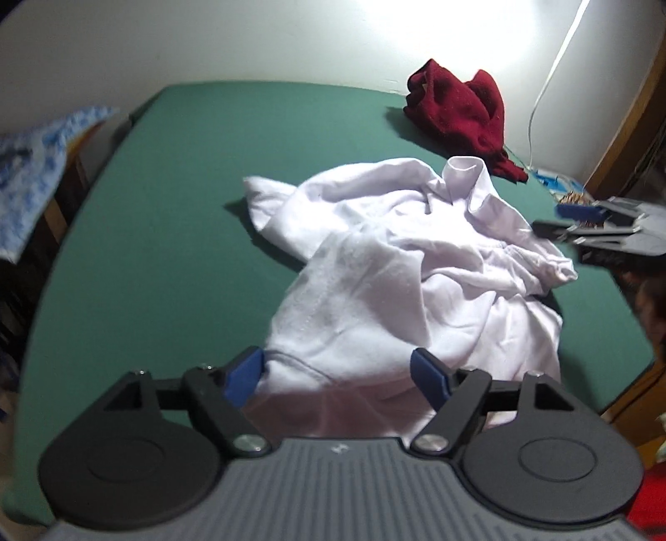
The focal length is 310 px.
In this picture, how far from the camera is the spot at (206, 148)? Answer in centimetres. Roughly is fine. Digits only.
36
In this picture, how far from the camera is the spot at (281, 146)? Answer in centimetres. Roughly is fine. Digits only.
40
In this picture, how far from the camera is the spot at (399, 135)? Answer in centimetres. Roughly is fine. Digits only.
50
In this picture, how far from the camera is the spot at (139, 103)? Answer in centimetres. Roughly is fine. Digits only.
52
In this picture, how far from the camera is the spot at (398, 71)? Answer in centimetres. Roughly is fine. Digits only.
64
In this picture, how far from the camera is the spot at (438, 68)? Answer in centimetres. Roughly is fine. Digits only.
46
